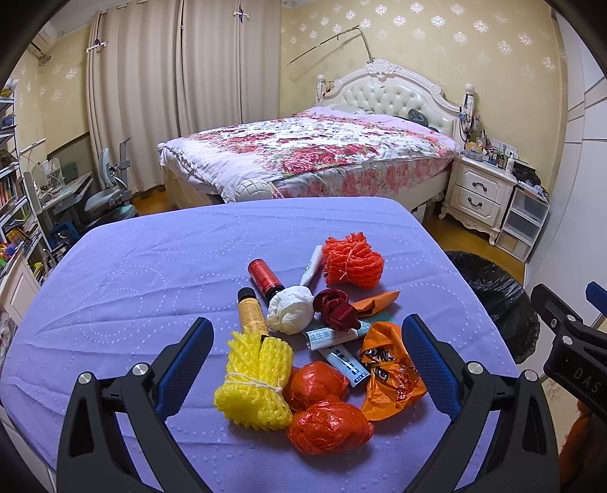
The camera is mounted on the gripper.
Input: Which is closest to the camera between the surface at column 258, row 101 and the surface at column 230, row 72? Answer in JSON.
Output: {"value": "surface at column 230, row 72"}
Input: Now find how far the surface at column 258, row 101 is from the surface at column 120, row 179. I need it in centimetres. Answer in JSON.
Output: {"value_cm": 195.7}
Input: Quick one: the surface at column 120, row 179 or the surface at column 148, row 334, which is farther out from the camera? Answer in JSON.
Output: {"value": "surface at column 120, row 179"}
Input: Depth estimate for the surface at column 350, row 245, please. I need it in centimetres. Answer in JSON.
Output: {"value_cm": 24.9}
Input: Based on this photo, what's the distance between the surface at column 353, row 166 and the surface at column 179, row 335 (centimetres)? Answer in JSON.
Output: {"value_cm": 73.5}
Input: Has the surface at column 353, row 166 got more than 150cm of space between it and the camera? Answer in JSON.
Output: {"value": false}
